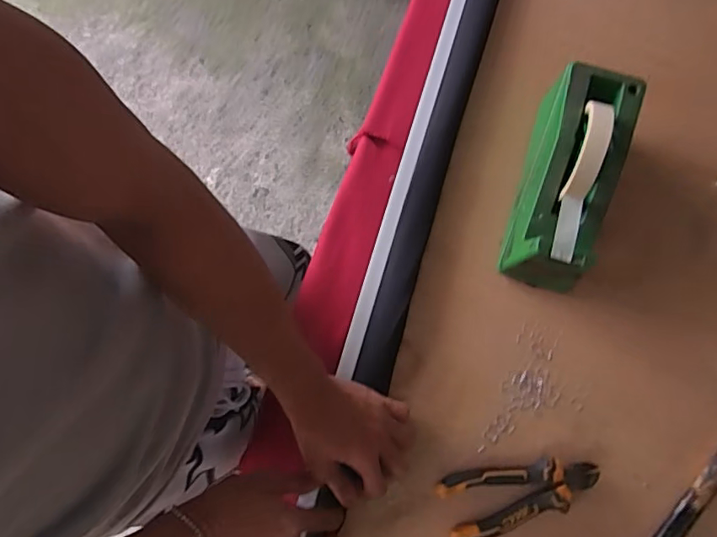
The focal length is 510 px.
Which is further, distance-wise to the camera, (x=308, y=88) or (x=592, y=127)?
(x=308, y=88)

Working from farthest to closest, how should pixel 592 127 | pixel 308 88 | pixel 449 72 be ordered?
pixel 308 88 → pixel 449 72 → pixel 592 127

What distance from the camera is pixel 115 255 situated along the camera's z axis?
1.186ft

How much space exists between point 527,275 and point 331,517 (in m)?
0.299

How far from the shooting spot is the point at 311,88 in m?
1.487

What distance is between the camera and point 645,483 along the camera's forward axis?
49.8cm

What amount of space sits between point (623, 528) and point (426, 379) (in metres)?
0.229

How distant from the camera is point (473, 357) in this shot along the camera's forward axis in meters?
0.525

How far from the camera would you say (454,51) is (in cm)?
62.4

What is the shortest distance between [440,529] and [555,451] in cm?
13.7

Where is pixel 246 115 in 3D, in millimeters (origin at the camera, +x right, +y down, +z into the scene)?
(-322, -440, 1476)

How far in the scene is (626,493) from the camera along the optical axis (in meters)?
0.496

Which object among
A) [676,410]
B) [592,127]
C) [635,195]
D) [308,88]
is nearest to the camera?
[592,127]

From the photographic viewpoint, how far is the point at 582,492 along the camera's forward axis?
499mm

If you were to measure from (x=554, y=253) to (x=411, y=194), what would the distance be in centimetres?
18.5

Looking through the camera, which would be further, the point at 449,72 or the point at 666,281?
the point at 449,72

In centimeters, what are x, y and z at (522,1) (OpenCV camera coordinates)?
(20.1, -32.7, 62.5)

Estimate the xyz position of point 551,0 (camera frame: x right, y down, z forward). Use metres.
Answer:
(0.236, -0.327, 0.623)

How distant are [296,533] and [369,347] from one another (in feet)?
0.605

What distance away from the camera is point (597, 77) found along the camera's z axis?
0.490 metres

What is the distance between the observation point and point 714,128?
1.892ft

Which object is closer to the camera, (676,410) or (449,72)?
(676,410)

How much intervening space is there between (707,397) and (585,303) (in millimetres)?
147
